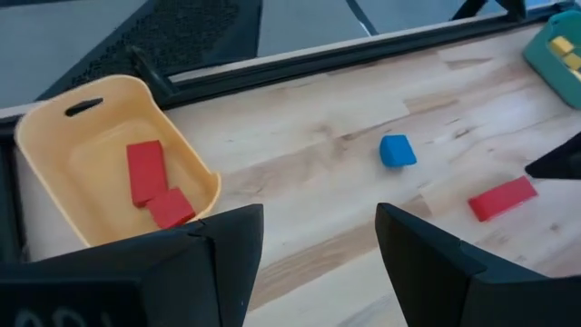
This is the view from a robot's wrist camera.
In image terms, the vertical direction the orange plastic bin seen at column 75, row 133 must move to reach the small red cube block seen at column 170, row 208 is down.
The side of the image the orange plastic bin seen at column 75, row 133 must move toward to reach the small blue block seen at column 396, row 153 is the right.
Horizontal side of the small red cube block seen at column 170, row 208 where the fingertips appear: right
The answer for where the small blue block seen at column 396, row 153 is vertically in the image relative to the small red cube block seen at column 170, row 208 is up.
